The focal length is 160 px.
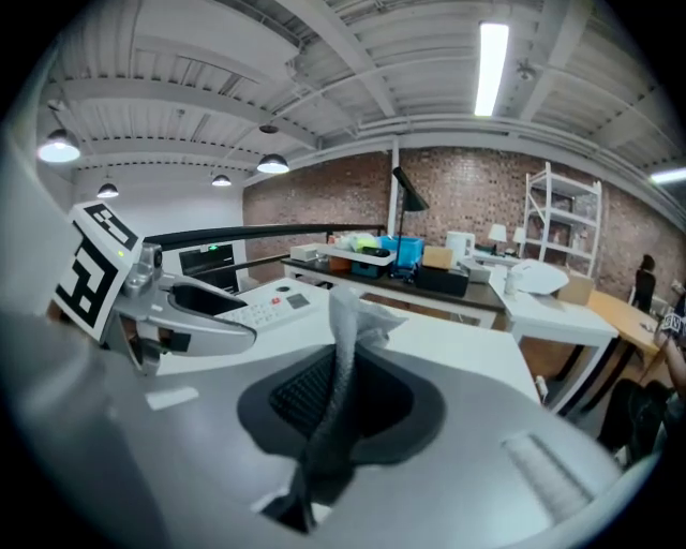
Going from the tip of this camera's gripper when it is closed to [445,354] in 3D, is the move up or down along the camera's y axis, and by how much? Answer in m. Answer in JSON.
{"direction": "down", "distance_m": 0.118}

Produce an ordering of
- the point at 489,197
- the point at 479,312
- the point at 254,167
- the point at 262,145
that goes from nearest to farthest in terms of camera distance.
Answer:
1. the point at 479,312
2. the point at 489,197
3. the point at 262,145
4. the point at 254,167

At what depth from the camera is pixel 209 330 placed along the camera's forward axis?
95 millimetres

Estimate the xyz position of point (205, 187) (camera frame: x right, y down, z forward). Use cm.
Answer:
(-443.2, -252.0, 379.3)

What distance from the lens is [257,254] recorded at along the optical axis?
5277 mm

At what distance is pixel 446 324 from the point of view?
0.359 m

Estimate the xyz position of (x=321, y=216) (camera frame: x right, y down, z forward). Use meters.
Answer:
(-0.560, -1.144, 3.487)

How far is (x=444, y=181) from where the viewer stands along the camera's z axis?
2.101 metres

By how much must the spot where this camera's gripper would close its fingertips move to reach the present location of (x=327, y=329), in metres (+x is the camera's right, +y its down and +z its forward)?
(-0.035, 0.087, 0.239)

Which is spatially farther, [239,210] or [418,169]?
[239,210]

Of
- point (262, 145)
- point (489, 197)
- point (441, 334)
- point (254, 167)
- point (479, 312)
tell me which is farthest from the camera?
point (254, 167)

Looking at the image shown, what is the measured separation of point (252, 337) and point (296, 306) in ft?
0.191

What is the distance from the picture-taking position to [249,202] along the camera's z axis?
497.9 cm

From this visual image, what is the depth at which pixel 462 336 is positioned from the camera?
30.9 cm

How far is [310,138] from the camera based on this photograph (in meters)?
2.814

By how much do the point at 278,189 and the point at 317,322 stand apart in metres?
4.718

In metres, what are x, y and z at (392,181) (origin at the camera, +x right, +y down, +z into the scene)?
(0.776, -1.419, 2.440)

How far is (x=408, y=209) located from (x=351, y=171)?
2.715m

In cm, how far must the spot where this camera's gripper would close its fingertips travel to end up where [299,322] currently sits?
29.2

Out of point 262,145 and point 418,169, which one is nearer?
point 418,169

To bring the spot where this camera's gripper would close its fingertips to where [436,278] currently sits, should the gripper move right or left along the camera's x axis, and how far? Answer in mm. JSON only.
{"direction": "right", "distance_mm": 355}

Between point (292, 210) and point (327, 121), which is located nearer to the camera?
point (327, 121)

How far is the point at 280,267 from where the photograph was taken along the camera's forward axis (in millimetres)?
4663

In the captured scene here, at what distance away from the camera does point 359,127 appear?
2060 millimetres

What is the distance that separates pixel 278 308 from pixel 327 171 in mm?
3672

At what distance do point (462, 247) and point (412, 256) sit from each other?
0.392 metres

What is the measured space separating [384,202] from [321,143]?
202.6 cm
